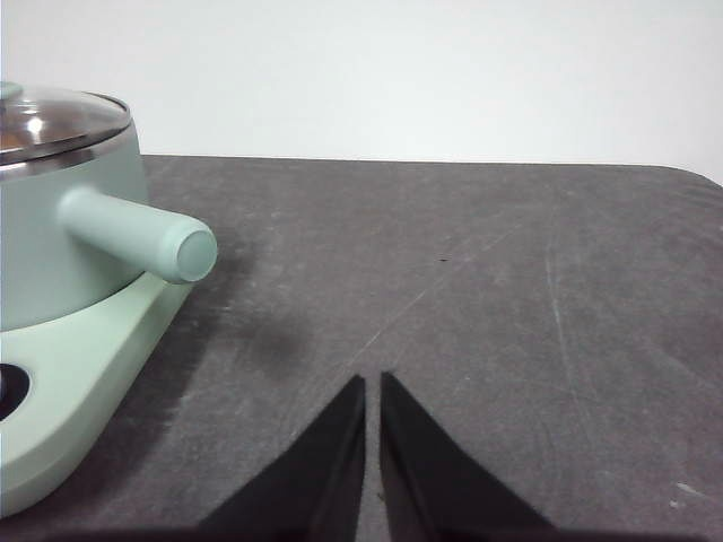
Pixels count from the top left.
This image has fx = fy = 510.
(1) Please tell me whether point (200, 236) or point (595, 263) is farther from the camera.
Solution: Point (595, 263)
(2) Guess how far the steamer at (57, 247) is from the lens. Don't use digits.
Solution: Twenty-six centimetres
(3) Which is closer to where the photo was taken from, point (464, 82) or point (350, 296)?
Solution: Point (350, 296)
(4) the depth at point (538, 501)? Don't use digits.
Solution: Twenty-five centimetres
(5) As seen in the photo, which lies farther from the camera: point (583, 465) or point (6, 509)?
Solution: Point (583, 465)
